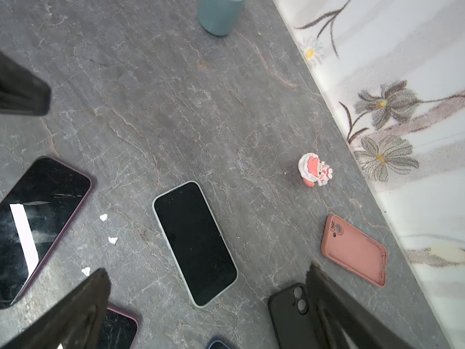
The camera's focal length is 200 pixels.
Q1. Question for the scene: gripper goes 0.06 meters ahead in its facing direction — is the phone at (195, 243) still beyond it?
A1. yes

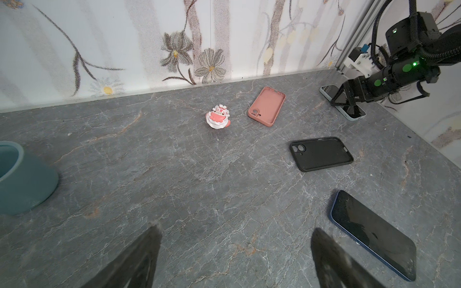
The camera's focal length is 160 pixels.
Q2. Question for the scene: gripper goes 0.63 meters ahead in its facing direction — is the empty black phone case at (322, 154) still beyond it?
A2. no

